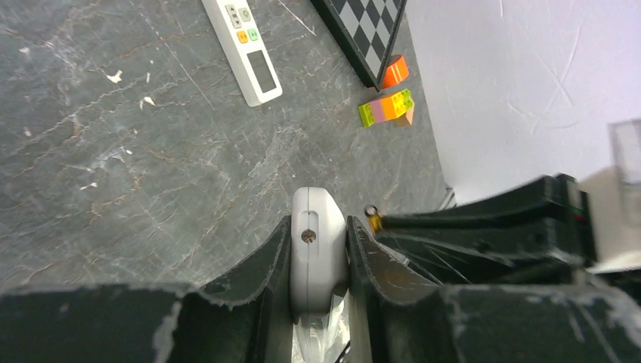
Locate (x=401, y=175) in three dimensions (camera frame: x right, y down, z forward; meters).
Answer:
(0.133, -0.013, 0.572)

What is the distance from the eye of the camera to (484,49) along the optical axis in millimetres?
644

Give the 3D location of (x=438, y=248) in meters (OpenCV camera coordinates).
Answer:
(0.078, 0.046, 0.226)

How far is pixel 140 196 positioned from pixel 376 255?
198 mm

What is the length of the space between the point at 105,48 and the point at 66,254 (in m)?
0.137

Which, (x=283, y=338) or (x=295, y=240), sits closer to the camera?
(x=283, y=338)

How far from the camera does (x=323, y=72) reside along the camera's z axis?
0.414m

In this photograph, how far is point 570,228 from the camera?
0.593ft

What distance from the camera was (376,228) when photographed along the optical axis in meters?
0.248

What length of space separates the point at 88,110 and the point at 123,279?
0.370 ft

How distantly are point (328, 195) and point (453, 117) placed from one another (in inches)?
26.68

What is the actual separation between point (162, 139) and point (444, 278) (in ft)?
0.777

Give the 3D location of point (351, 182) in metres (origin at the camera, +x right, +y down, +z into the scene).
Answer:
(0.036, 0.000, 0.446)

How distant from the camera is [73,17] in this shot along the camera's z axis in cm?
20.7

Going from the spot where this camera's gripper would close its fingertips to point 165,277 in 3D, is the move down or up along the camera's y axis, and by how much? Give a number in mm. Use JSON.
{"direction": "down", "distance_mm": 51}

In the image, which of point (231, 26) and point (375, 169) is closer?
point (231, 26)

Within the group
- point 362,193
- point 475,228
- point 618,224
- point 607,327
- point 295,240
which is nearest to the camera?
point 607,327

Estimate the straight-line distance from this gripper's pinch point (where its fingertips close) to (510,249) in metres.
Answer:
0.121

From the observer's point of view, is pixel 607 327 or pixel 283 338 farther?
pixel 283 338

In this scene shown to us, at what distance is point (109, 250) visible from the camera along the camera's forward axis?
0.212m

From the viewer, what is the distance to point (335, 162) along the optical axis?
1.377 ft

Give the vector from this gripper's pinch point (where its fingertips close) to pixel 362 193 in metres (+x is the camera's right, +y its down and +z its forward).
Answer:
(0.054, -0.002, 0.316)

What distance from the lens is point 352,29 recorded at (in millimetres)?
443

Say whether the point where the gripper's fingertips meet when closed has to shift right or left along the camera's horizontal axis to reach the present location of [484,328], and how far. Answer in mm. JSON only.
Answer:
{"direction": "right", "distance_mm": 17}

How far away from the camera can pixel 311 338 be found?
0.118m

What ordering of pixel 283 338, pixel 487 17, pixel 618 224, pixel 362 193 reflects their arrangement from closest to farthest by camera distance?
pixel 283 338 < pixel 618 224 < pixel 362 193 < pixel 487 17

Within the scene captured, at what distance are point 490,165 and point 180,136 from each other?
2.199 feet
